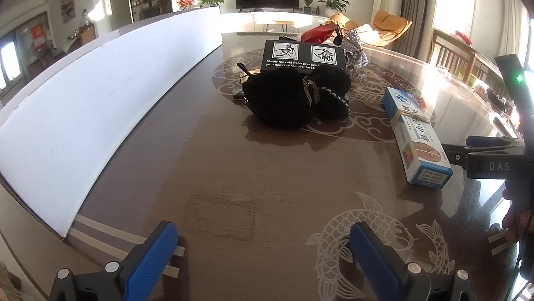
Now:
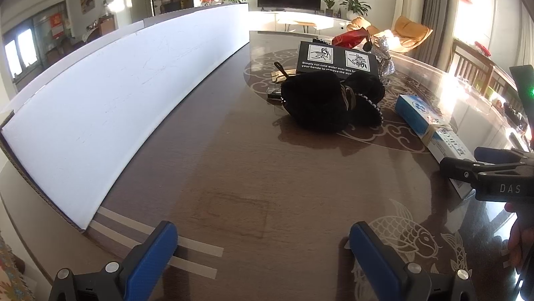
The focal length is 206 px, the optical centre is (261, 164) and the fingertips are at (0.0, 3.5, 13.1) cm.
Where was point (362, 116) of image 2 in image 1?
[327, 110]
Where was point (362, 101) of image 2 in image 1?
[326, 94]
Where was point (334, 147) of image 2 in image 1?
[303, 143]
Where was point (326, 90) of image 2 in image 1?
[287, 86]
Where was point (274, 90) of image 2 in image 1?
[239, 91]
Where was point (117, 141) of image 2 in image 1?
[90, 151]
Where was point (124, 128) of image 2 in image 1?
[96, 139]
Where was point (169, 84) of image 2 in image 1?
[139, 93]
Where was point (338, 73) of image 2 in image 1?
[303, 69]
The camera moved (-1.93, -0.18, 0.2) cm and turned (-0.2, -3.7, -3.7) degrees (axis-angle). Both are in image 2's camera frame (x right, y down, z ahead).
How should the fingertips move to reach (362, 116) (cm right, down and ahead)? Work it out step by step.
In image 1: (327, 110)
Lens distortion: too large to triangulate
Depth ≈ 18.0 cm
Right of the camera ≈ 9.8 cm
Down from the camera ≈ -4.6 cm
From the fingertips = (right, down, depth) − fingertips = (9.8, -4.6, 18.0) − (0.0, 3.5, 13.1) = (9.8, -8.1, 4.9) cm
Between the fingers? no
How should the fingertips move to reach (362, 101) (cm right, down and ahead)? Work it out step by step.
In image 1: (326, 94)
Lens distortion: too large to triangulate
Depth ≈ 16.8 cm
Right of the camera ≈ 9.3 cm
Down from the camera ≈ -5.8 cm
From the fingertips = (right, down, depth) − fingertips = (9.3, -5.8, 16.8) − (0.0, 3.5, 13.1) = (9.3, -9.3, 3.7) cm
Between the fingers? no
